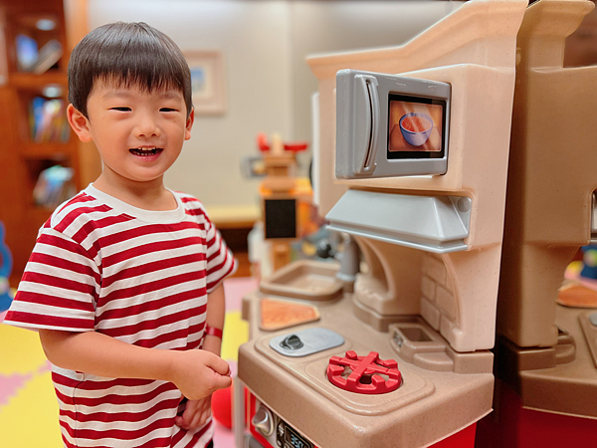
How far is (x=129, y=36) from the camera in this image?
51cm

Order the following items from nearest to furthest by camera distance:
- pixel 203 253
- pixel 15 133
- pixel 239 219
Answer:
1. pixel 203 253
2. pixel 15 133
3. pixel 239 219

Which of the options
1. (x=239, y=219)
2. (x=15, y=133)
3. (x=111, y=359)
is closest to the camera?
(x=111, y=359)

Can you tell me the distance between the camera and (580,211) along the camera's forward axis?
2.10 feet

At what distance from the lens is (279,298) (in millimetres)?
1021

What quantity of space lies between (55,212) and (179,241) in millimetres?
147

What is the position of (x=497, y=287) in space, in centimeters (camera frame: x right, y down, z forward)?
(29, 9, 65)

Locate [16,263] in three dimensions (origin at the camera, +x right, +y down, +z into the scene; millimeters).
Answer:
(-1061, 148, 1684)

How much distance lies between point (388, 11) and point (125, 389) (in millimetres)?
3093

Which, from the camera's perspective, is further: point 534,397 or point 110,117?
point 534,397

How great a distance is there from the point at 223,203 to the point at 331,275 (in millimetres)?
2003

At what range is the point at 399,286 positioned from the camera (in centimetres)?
84

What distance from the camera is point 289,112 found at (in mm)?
3098

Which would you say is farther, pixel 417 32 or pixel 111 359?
pixel 417 32

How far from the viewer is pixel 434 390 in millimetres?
610

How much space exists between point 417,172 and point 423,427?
1.08 feet

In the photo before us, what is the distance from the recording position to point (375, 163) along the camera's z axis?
1.67 ft

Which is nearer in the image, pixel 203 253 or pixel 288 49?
pixel 203 253

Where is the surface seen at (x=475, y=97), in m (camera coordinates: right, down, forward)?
(0.22, -0.16, 0.57)

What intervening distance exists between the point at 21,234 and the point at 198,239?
6.34ft

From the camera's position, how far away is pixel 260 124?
3.05 m

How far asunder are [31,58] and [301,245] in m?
1.68

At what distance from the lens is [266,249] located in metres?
1.63
